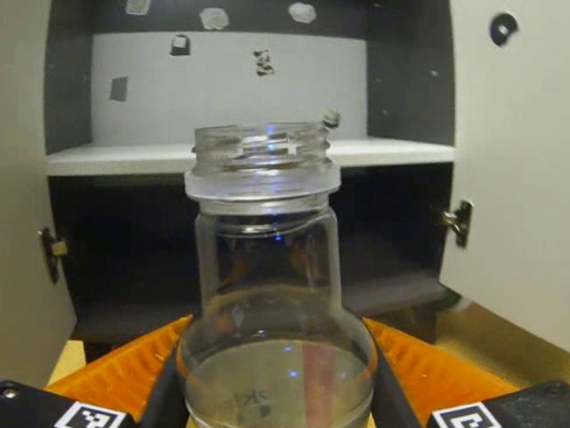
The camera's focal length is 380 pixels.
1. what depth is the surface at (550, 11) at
8.8 inches
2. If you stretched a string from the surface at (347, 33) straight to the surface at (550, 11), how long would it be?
16.4 inches
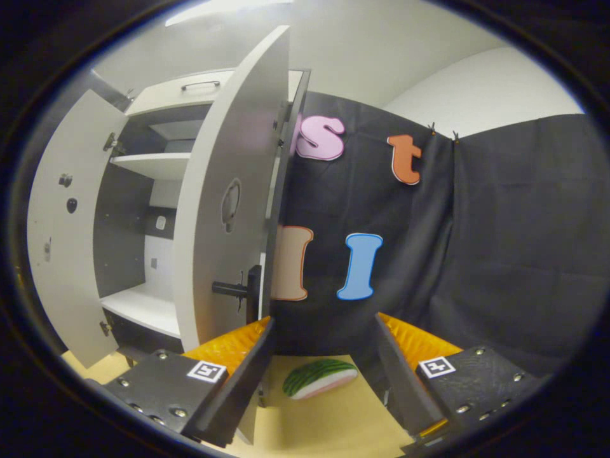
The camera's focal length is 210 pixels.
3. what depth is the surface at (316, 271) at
28.5 inches
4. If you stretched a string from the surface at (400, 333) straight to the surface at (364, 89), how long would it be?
101.0 inches
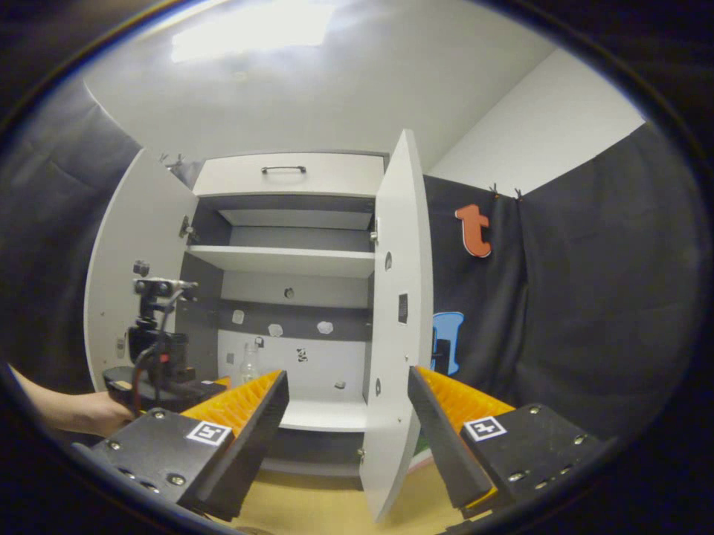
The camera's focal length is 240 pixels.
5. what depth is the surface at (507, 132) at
48.8 inches
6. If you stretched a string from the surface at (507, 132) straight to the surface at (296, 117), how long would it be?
69.8 inches
